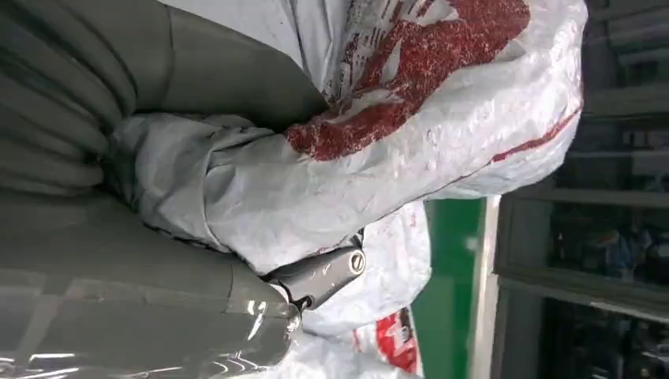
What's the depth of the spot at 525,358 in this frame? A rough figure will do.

222cm

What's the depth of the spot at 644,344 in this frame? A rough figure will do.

188cm

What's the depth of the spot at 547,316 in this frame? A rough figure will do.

217cm

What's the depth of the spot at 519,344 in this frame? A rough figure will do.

225cm

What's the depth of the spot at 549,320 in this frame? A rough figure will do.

217cm

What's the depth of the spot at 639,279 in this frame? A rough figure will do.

200cm

